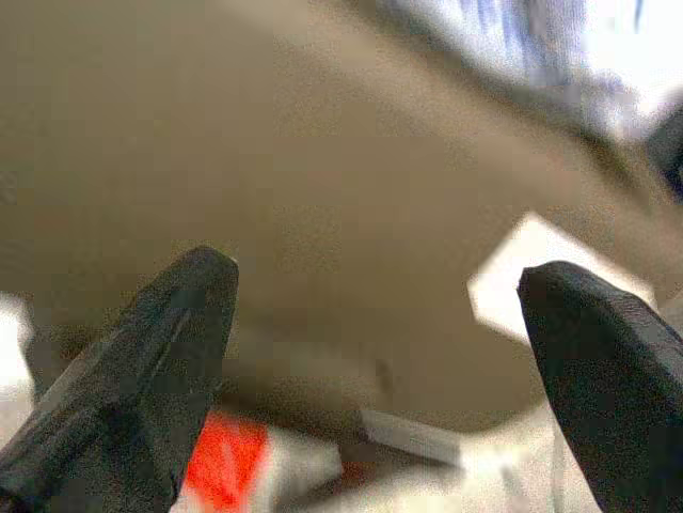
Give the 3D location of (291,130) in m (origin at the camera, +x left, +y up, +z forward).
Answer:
(0.022, 0.051, 0.183)

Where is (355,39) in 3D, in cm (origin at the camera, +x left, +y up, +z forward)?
(-0.5, 8.4, 17.0)

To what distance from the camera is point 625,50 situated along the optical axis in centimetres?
26.0

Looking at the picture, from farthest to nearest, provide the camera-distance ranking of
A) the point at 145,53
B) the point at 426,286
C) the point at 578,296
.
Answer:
1. the point at 426,286
2. the point at 145,53
3. the point at 578,296

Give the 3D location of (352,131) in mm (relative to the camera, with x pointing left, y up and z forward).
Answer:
(-4, 51, 184)

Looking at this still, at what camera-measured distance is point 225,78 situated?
16.9 centimetres

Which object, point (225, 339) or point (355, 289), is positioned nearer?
point (225, 339)

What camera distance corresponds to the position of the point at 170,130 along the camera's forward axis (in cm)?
18.1

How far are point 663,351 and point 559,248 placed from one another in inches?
6.76

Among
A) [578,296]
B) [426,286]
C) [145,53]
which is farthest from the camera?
[426,286]

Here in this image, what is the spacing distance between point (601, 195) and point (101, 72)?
0.228 metres

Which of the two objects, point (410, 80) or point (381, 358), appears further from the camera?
point (381, 358)

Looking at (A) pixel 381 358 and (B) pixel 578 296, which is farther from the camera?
(A) pixel 381 358

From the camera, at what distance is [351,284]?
9.23 inches

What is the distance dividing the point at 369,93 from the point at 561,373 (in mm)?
132

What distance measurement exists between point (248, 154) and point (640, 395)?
165mm

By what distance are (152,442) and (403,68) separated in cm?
16.6

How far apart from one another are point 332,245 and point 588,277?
0.145 metres

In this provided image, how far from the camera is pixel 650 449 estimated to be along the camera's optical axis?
0.200 feet

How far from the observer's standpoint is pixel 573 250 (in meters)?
0.222

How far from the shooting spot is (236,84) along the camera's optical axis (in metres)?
0.171

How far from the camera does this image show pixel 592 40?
252 millimetres

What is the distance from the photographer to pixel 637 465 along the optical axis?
64 millimetres
